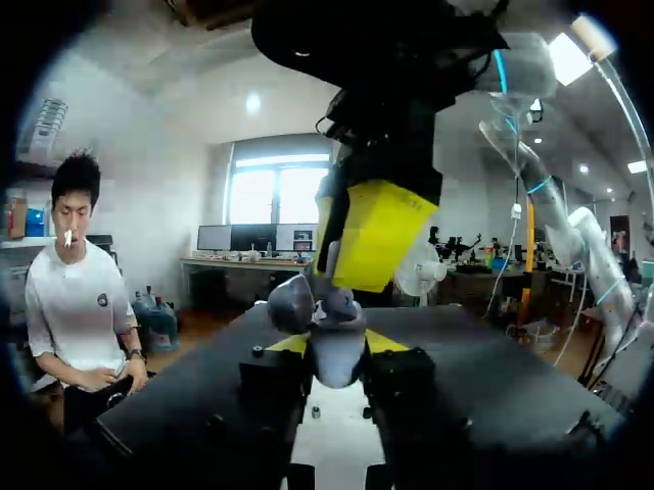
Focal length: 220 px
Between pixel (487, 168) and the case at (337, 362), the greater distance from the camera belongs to pixel (487, 168).
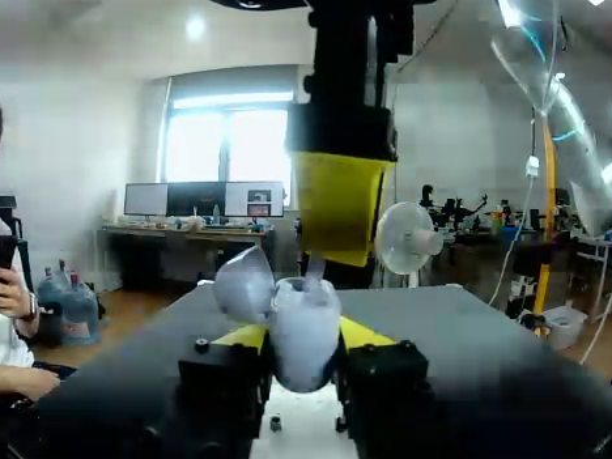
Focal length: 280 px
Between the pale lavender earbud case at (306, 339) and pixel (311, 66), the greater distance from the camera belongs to pixel (311, 66).
